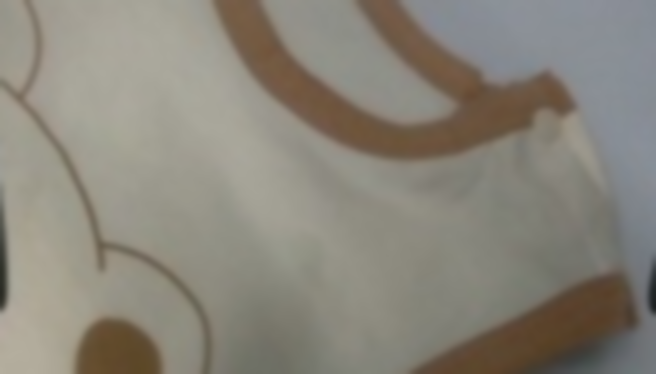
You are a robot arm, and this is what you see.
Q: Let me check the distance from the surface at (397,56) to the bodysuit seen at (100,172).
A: Estimated: 8.9 centimeters.
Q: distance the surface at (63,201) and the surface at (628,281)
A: Roughly 14.2 centimeters in a straight line.
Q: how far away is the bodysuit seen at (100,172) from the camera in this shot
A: Somewhere near 20.4 centimeters.
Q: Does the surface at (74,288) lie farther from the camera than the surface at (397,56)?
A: No.
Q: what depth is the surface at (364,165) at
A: The camera is 21.0 centimeters from the surface at (364,165).
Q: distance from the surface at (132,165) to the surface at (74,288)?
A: Close to 3.7 centimeters.
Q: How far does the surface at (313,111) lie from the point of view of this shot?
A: Close to 21.6 centimeters.
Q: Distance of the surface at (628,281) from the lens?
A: 20.1 centimeters.
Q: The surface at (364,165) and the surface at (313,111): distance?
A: That's roughly 2.1 centimeters.
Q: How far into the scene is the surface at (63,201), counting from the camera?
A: Looks like 19.9 centimeters.
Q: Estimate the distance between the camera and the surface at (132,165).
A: About 20.6 centimeters.
